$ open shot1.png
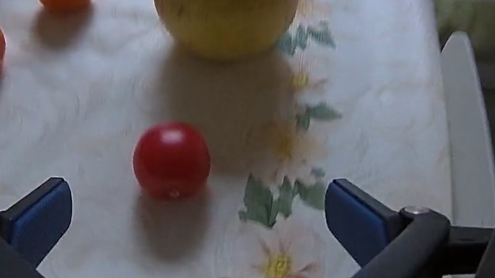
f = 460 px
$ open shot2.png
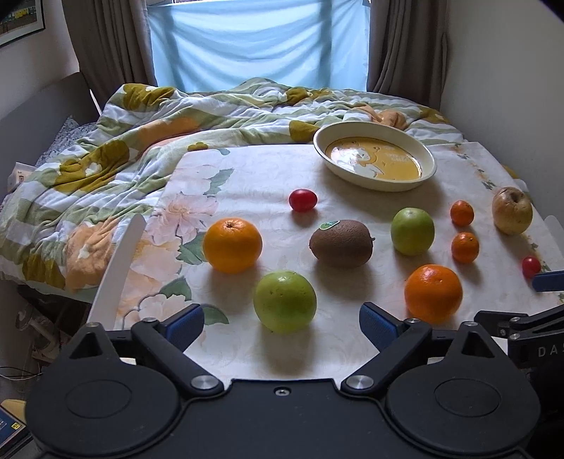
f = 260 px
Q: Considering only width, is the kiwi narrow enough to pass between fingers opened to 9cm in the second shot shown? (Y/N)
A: Y
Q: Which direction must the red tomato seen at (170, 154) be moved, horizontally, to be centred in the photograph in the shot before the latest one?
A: right
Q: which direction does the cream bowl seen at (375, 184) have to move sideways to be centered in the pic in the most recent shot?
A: left
